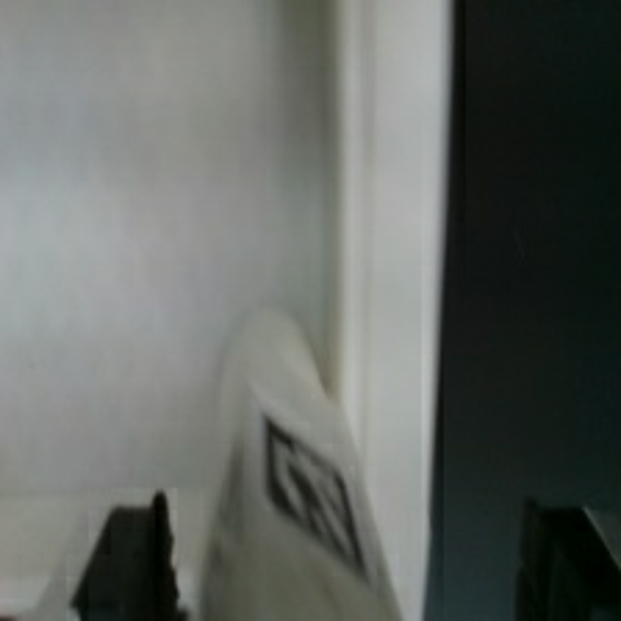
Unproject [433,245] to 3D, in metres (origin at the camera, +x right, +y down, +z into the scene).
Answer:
(0.032, -0.009, 0.117)

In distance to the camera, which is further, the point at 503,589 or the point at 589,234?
the point at 503,589

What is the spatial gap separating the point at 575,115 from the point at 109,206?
0.497 feet

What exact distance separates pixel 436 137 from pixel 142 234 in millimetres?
86

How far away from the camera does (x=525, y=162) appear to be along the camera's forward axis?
14.9 cm

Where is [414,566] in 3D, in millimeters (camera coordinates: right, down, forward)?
(30, 44, 133)

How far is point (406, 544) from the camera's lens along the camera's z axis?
13.1cm

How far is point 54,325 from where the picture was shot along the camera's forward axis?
0.438ft

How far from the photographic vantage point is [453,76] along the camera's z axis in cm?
14.1

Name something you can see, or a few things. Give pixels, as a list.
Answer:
- leg (292,472)

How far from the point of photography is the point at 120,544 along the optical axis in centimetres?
7.5

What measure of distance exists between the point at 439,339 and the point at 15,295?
0.136m

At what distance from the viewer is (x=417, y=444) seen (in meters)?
0.126

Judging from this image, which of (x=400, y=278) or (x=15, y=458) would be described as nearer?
(x=400, y=278)

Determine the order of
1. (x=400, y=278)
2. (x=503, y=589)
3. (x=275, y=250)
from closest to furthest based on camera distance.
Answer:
(x=400, y=278) < (x=275, y=250) < (x=503, y=589)

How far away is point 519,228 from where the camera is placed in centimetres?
15.3

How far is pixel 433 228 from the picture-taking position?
116 millimetres

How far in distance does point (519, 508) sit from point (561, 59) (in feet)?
0.311
